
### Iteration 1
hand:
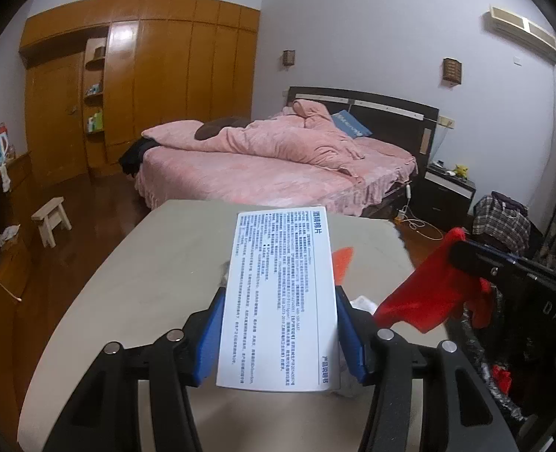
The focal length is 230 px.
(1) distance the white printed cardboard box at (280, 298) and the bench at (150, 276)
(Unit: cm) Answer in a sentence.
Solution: The white printed cardboard box at (280, 298) and the bench at (150, 276) are 29.3 cm apart.
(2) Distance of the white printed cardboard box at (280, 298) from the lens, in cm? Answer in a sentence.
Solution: The image puts the white printed cardboard box at (280, 298) at a depth of 10.3 cm.
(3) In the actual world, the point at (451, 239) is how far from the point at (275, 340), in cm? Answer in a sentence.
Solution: Taking depth into account, the point at (451, 239) and the point at (275, 340) are 13.6 cm apart.
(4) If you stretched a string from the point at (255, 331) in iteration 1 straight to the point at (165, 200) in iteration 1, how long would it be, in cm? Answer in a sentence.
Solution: The distance of the point at (255, 331) in iteration 1 from the point at (165, 200) in iteration 1 is about 111.9 cm.
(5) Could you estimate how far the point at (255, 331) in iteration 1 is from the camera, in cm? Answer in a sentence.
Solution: The camera is separated from the point at (255, 331) in iteration 1 by 9.4 cm.

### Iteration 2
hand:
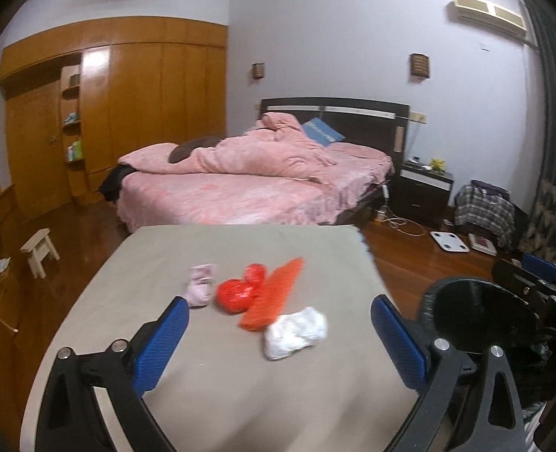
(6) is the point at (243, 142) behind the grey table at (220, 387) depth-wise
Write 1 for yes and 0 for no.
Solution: 1
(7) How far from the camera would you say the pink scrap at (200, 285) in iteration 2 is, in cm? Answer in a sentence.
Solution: From the lens, the pink scrap at (200, 285) in iteration 2 is about 32.2 cm away.
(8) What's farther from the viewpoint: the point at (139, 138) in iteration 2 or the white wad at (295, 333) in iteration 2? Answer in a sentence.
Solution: Between the point at (139, 138) in iteration 2 and the white wad at (295, 333) in iteration 2, the greater distance from the camera belongs to the point at (139, 138) in iteration 2.
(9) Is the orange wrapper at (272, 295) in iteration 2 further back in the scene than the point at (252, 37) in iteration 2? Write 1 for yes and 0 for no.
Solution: 0
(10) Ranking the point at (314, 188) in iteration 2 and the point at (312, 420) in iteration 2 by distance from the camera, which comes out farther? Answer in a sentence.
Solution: Between the point at (314, 188) in iteration 2 and the point at (312, 420) in iteration 2, the object deeper in the scene is the point at (314, 188) in iteration 2.
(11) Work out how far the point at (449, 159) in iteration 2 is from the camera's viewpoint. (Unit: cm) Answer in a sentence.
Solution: The point at (449, 159) in iteration 2 appears at a camera distance of 162.5 cm.
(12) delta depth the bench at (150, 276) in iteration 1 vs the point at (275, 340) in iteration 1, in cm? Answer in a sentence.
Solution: Taking the point at (275, 340) in iteration 1 as the reference, the bench at (150, 276) in iteration 1 is farther away by 22.0 cm.
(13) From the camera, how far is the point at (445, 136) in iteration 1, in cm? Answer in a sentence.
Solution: As far as I can tell, the point at (445, 136) in iteration 1 is 160.6 cm from the camera.
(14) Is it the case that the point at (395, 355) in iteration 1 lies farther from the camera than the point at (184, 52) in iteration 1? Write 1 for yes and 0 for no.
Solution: 0
